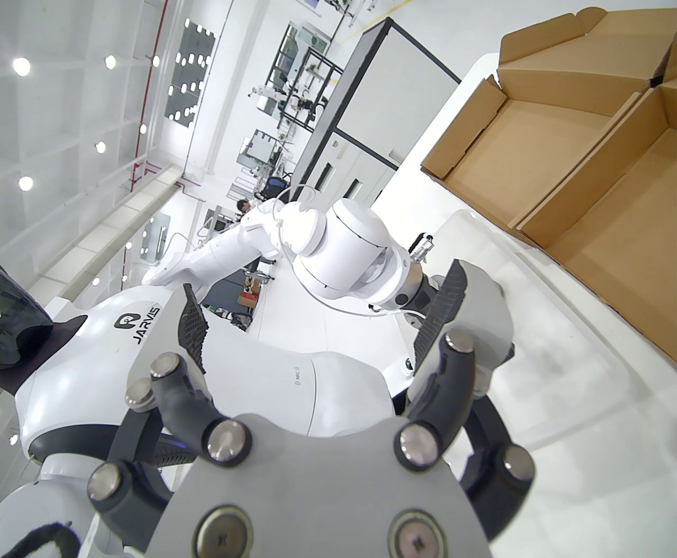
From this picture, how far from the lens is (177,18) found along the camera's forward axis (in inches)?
174.25

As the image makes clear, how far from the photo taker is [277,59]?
4.836 metres

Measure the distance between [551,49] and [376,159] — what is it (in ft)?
1.910

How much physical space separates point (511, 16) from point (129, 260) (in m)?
7.534

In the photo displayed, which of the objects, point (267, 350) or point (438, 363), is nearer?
point (438, 363)

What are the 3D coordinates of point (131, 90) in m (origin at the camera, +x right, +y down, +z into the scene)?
(-3.698, -3.508, 4.710)

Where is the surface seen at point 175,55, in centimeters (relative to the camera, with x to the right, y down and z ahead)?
(-292.3, -430.0, 482.3)

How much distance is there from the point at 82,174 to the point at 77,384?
605.8cm

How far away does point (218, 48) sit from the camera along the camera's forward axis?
4776 millimetres

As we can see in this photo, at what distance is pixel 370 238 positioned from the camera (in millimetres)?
250

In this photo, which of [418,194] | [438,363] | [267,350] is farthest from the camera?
[418,194]

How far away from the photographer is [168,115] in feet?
18.045

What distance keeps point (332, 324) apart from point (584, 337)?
239.5 cm

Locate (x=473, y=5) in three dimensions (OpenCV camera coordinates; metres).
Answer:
(1.331, -2.331, 1.974)

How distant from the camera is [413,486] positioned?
0.168ft

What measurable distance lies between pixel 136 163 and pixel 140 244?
1.868 m

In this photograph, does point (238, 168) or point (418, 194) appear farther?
point (238, 168)

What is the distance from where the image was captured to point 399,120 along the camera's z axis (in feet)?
2.981

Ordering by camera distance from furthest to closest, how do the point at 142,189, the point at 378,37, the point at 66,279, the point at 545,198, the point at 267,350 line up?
the point at 142,189
the point at 66,279
the point at 378,37
the point at 267,350
the point at 545,198

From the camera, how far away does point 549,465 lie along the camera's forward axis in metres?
0.254

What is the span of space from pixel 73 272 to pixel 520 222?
605.4 cm

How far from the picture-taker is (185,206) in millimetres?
6012

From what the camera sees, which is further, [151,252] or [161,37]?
[151,252]
